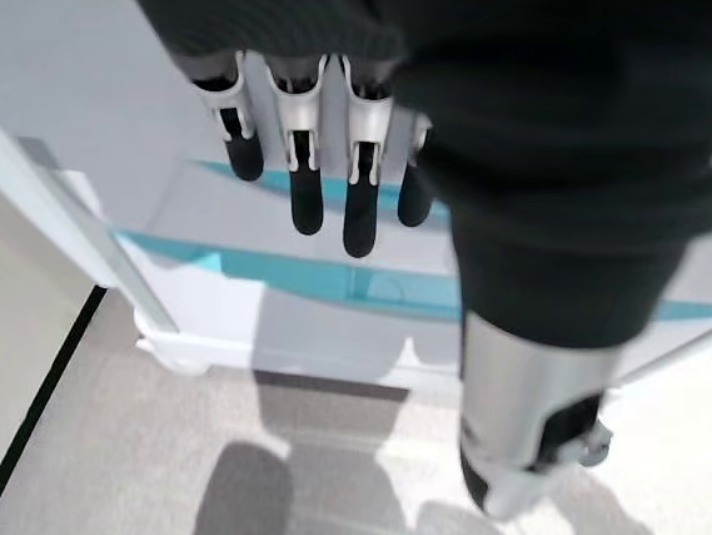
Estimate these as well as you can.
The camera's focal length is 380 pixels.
pixel (358, 271) camera depth: 0.27 m
pixel (54, 485) camera depth: 0.46 m
pixel (297, 301) camera depth: 0.31 m
pixel (93, 503) camera depth: 0.45 m
pixel (431, 338) camera depth: 0.33 m
